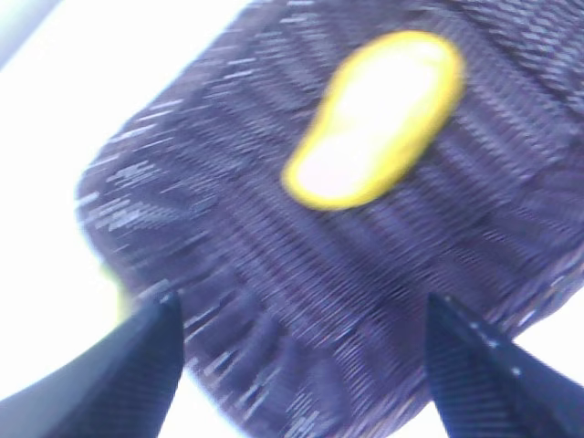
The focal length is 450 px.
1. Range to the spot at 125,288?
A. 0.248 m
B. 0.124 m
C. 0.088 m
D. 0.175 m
A
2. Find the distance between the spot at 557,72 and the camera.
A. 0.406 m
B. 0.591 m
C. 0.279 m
C
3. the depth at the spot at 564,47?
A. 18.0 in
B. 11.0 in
B
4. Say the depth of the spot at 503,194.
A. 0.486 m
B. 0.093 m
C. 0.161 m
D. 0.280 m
D
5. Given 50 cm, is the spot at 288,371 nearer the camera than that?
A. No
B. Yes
B
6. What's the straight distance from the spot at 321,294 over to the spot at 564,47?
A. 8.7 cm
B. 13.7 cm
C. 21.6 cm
C
